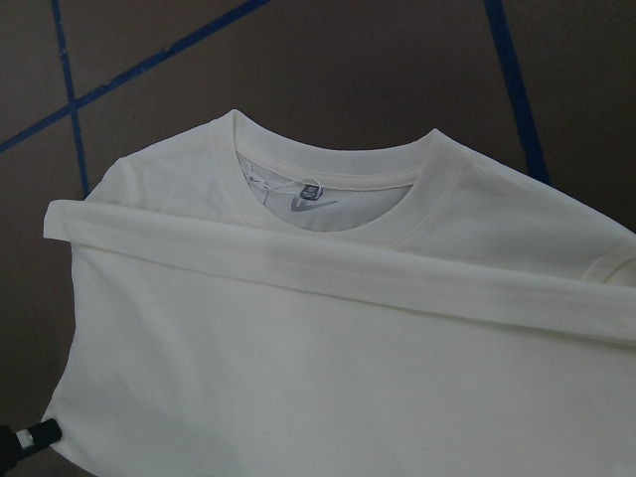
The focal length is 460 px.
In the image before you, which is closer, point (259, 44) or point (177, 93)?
point (259, 44)

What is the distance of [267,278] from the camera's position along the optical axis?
356 millimetres

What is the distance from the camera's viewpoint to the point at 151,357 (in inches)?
15.95

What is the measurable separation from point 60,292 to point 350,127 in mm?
343

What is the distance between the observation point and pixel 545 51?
276 millimetres

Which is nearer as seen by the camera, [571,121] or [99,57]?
[571,121]

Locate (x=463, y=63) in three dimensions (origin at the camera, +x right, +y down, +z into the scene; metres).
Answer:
(0.093, -0.112, 0.296)

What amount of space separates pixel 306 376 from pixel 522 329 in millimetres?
153

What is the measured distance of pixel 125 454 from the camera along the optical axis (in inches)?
16.33

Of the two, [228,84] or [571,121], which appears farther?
[228,84]

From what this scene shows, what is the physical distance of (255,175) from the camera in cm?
36.2

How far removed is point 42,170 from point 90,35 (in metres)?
0.147

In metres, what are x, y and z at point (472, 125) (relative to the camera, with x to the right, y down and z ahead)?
(0.098, -0.071, 0.293)

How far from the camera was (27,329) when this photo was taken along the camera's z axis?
48.8cm

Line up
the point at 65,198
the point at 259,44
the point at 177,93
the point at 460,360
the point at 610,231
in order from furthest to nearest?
the point at 65,198, the point at 177,93, the point at 259,44, the point at 460,360, the point at 610,231

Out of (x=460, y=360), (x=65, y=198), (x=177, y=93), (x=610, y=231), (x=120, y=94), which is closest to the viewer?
(x=610, y=231)

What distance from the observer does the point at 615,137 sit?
0.259m

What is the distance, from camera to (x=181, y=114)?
0.398m

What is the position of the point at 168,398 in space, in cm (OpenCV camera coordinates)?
(-13.0, 14.0, 39.6)

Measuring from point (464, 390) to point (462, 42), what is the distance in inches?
8.80

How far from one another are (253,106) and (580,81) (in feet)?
0.747

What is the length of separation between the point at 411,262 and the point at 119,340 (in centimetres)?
28.2

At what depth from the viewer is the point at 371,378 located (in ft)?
1.047
